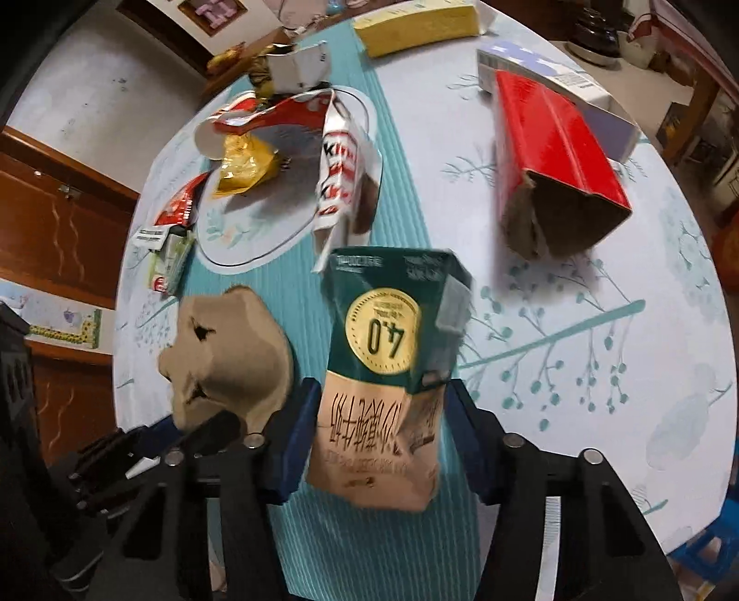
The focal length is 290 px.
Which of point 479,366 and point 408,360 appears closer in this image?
point 408,360

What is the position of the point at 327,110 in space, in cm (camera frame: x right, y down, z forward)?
(-3.0, -11.3, 13.0)

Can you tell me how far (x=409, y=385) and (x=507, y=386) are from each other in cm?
6.2

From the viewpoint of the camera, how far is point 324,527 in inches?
5.52

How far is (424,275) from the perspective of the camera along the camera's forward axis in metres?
0.102

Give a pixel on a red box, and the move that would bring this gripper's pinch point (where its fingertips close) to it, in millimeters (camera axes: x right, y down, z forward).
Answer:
[554, 171], offset (65, -88, -47)

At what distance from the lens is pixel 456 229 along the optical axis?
0.155 metres

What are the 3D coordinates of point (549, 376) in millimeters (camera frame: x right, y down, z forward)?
(86, 34, 123)

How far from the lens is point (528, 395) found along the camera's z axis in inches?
4.92

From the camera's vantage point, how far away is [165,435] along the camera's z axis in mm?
125

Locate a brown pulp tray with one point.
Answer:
(229, 352)

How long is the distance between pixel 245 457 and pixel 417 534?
12.0cm

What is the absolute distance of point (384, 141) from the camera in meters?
0.185

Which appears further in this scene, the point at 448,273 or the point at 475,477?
the point at 448,273

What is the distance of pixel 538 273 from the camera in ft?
0.442

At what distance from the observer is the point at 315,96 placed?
0.417 ft

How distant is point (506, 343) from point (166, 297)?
0.308m

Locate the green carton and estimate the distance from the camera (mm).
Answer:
[393,352], 102 mm

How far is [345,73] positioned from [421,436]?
33.2cm

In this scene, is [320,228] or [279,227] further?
[279,227]
